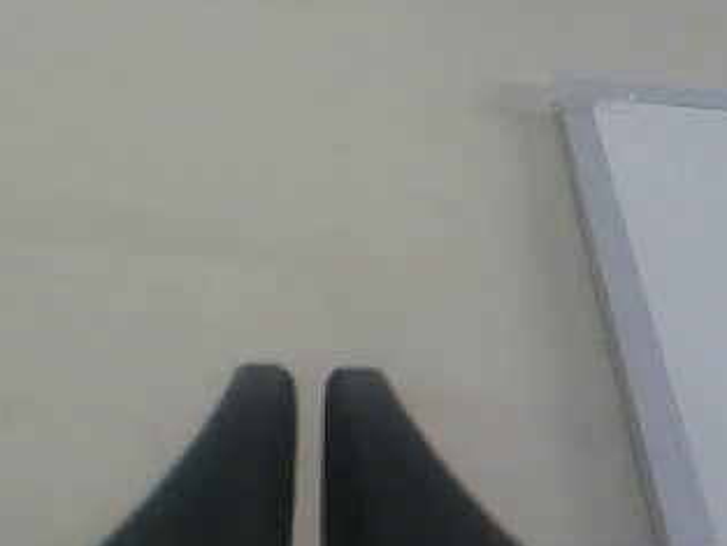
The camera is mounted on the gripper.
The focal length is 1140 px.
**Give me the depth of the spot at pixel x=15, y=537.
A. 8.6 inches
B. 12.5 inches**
B

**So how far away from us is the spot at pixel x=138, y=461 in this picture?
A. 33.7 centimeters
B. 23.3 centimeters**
A

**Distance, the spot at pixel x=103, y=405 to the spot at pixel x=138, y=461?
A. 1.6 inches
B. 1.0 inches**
B

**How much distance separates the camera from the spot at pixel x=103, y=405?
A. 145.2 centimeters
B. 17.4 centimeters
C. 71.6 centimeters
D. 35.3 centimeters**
D

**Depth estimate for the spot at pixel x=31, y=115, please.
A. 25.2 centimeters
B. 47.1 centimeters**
B

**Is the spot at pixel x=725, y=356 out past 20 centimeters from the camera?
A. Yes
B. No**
A

